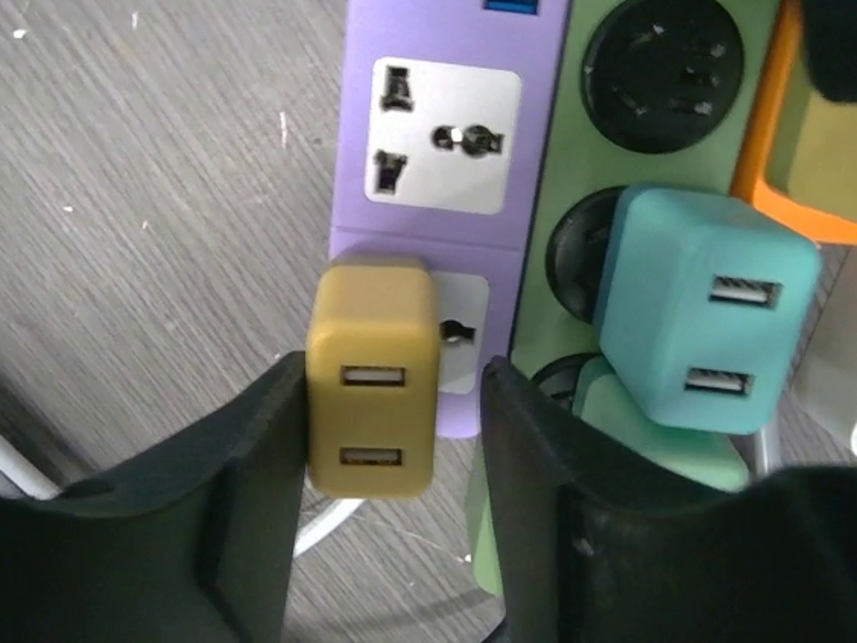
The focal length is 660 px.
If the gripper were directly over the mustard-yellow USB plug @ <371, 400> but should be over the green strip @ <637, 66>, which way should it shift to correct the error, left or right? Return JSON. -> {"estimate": "right"}
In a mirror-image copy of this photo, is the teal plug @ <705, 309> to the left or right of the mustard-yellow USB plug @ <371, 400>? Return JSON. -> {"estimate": "left"}
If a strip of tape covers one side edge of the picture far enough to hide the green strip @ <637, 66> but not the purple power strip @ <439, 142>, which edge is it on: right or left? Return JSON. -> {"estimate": "right"}
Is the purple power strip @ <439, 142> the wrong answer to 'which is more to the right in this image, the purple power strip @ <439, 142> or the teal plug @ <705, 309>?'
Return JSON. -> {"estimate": "yes"}
